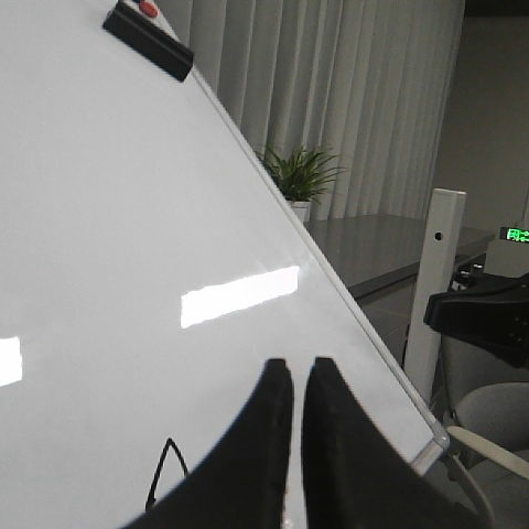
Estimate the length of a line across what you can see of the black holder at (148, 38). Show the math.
Physical span ≈ 4.6 cm
Opposite edges: (141, 54), (160, 27)
Span in pixels = √((160 − 141)² + (54 − 27)²) = 33 px
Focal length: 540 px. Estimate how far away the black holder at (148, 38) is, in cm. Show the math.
Depth = focal length × physical span / span in pixels = 540 × 4.6 / 33 = 75.3 cm
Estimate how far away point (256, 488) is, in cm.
6.8
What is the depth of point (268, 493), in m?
0.067
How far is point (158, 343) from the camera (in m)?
0.449
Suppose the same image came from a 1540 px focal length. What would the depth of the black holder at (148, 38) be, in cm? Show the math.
Depth = focal length × physical span / span in pixels = 1540 × 4.6 / 33 = 214.7 cm
